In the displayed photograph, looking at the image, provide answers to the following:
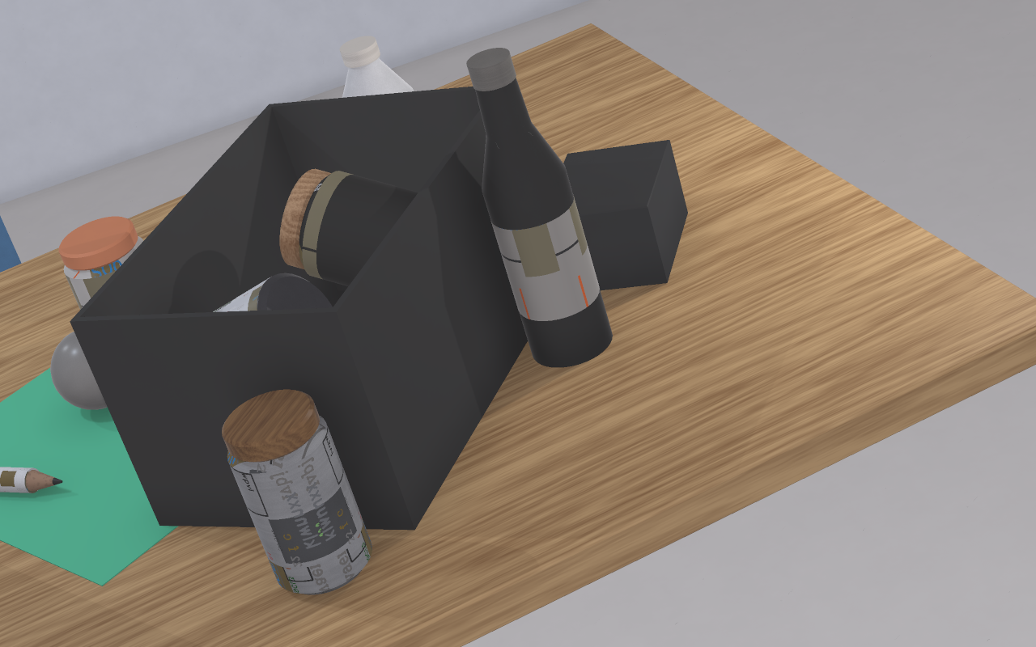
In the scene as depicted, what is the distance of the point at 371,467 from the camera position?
1.291 meters

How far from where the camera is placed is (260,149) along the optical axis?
151.7 centimetres

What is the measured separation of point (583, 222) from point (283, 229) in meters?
0.224

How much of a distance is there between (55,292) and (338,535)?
602 mm

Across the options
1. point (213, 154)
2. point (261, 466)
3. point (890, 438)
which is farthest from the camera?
point (213, 154)

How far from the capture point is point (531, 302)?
1411 millimetres

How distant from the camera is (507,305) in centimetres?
144.8

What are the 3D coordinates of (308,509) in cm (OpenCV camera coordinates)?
(-12.9, 11.4, 124.1)

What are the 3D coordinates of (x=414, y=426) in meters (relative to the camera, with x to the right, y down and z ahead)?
(-0.067, 0.067, 1.314)

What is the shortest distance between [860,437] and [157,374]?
458 millimetres

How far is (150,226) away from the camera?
5.994 ft

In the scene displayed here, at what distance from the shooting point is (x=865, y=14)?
3.839 m

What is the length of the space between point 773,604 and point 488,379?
1.127 m

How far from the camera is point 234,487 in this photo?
134.7cm

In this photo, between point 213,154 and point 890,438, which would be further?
point 213,154

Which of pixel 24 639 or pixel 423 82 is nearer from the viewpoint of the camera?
pixel 24 639

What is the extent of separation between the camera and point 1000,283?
1.378 meters
